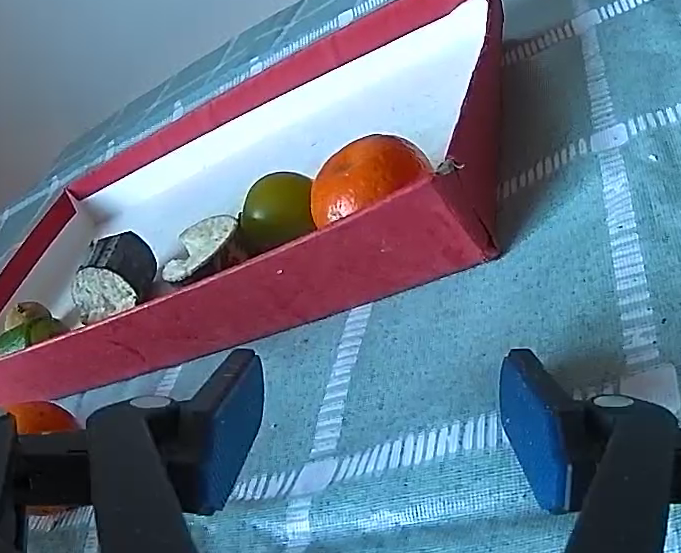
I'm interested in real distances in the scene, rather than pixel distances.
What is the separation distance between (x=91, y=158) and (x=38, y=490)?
682mm

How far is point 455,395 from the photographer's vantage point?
0.190 meters

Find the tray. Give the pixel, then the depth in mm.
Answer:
[291, 292], 247 mm

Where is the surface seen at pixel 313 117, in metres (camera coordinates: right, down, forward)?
(-0.015, -0.087, 0.405)

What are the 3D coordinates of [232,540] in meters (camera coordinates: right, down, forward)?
(-0.030, 0.074, 0.198)

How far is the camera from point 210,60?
76.0 centimetres

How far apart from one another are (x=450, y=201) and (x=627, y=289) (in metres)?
0.059

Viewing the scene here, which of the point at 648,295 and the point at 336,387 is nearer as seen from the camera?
the point at 648,295

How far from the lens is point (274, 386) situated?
0.801 ft

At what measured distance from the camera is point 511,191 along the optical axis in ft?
0.822

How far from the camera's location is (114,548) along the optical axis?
6.6cm

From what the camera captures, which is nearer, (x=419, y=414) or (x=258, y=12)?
(x=419, y=414)

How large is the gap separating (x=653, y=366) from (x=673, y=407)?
14 millimetres

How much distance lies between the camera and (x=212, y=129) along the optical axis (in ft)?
1.449

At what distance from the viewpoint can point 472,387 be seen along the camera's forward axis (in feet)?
0.619

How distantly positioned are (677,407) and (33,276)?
407mm

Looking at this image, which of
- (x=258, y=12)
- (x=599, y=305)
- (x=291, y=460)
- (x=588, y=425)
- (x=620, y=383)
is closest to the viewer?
(x=588, y=425)

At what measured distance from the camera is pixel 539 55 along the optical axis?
31.2 cm
